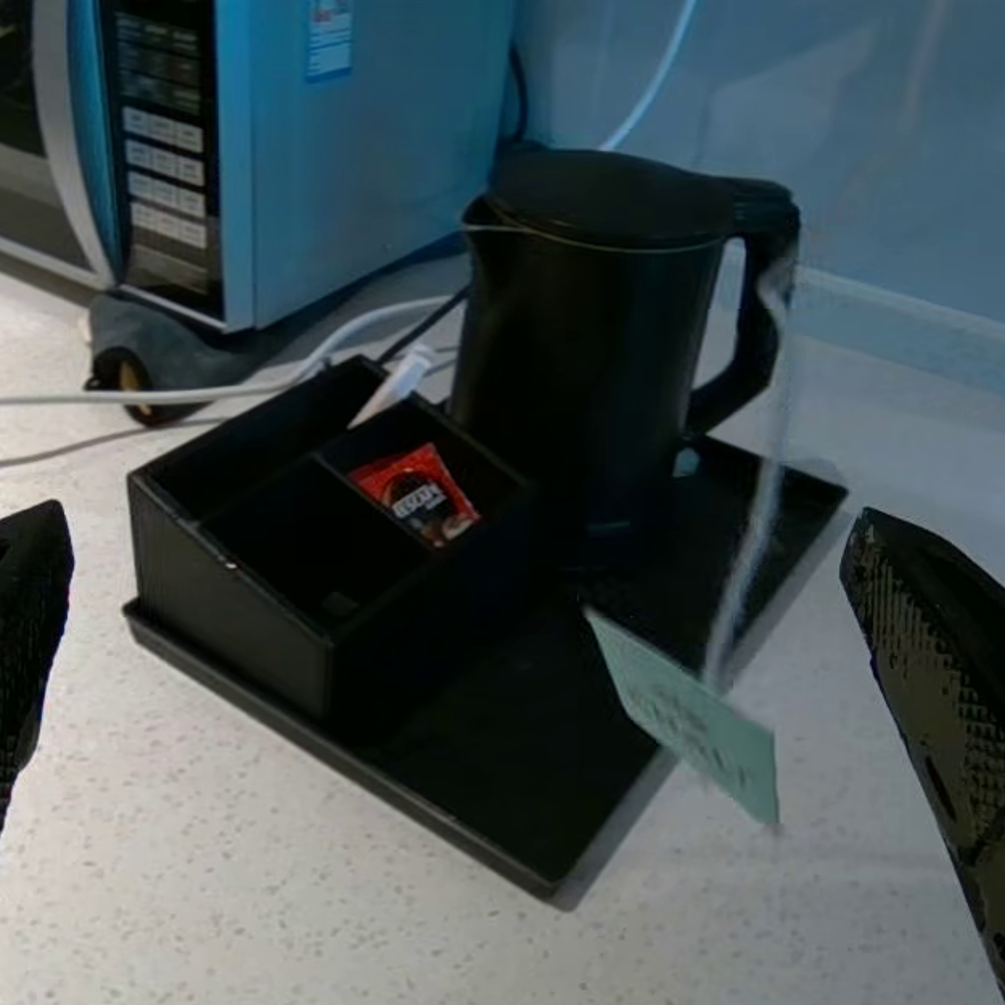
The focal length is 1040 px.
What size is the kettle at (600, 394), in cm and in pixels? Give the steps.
Real size ≈ 20.1 cm
Opposite edges: (571, 563), (643, 157)
Apparent size = √((643 − 571)² + (563 − 157)²) = 412 px
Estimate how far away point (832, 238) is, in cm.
79.6
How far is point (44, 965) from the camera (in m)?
0.379
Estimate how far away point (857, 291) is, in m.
0.801
